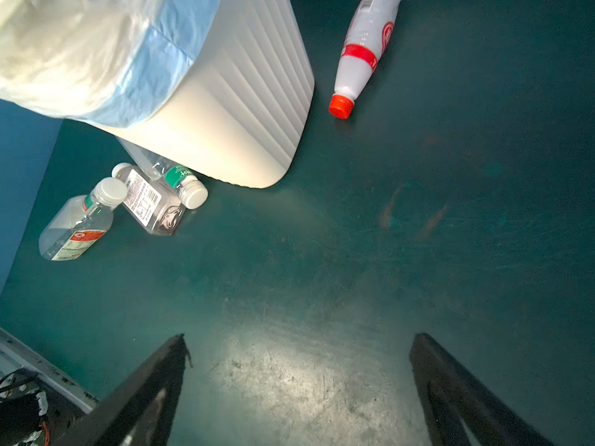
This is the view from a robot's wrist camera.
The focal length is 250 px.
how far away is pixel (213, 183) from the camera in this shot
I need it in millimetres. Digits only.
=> 401
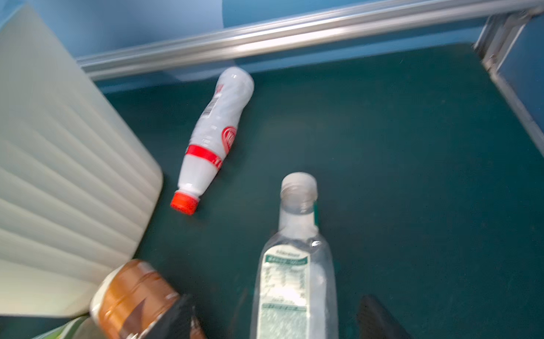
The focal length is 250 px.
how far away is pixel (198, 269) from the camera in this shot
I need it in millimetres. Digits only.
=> 282
